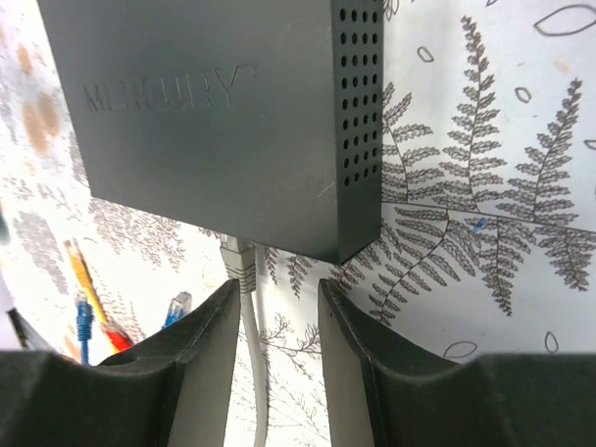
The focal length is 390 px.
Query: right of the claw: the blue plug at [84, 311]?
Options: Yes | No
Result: No
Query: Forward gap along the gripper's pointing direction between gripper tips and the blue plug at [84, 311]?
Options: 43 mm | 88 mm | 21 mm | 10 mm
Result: 88 mm
